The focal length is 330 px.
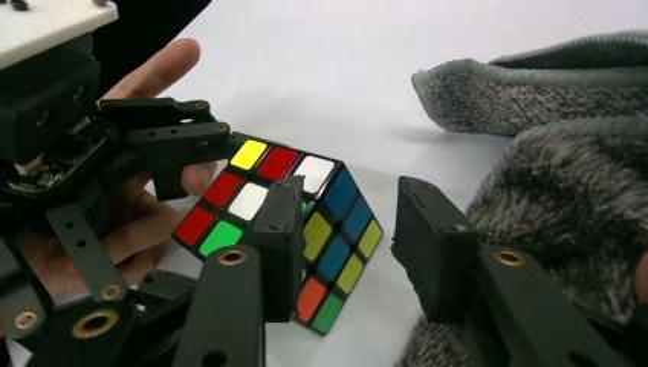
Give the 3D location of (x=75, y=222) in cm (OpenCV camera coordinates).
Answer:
(-9.4, 1.5, 12.6)

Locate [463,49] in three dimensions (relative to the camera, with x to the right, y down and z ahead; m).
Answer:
(0.090, -0.086, 0.212)

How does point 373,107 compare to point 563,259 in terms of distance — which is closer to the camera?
point 563,259

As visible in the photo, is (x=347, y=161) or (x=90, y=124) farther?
(x=347, y=161)

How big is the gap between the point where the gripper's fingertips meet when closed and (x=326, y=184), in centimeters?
1.3

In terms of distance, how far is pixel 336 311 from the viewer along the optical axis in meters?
0.143

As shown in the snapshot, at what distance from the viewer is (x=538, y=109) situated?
10.8cm

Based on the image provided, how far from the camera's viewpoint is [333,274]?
0.446 ft

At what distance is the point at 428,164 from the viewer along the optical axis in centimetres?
17.3

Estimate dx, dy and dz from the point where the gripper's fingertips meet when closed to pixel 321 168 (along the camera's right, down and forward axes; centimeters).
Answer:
(-0.9, -1.2, 1.4)

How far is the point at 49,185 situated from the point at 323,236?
0.110 metres

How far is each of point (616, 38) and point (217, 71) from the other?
336 millimetres

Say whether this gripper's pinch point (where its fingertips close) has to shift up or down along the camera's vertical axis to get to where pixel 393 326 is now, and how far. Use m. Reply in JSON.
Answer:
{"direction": "down", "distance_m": 0.052}

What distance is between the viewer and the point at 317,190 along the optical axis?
0.396 feet

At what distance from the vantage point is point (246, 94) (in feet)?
0.972

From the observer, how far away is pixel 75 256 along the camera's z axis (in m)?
0.117

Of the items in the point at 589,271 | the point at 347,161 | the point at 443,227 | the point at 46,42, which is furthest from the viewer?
the point at 347,161

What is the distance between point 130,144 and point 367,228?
4.65 inches

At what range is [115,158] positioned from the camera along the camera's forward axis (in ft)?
0.511

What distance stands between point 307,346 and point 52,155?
137 millimetres

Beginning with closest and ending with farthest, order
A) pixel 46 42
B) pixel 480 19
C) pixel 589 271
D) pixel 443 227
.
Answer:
1. pixel 443 227
2. pixel 589 271
3. pixel 46 42
4. pixel 480 19

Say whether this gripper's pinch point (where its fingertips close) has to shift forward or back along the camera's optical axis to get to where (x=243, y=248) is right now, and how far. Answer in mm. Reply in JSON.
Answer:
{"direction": "back", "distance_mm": 44}

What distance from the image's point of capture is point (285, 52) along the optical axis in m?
0.312

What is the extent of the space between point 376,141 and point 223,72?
219 mm

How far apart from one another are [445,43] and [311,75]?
10.4 centimetres

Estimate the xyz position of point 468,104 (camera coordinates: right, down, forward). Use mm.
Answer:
(71, -38, 161)

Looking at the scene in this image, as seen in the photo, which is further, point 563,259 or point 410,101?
point 410,101
